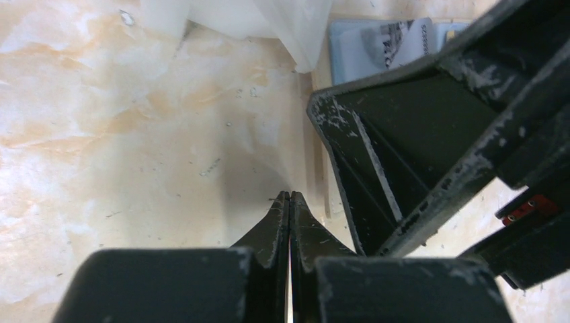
> What is the distance between the camera and the surface at (371, 31)? I need it in centimetres.
15.3
> Could you figure out which of the surface at (119, 130) and the surface at (282, 65) is farther away?
surface at (282, 65)
> From this vantage point, how far off is the surface at (512, 256)? I need it in centimetres.
8.1
> Along the viewing direction, how far away is the surface at (543, 291)? I need it in centimetres.
28.1
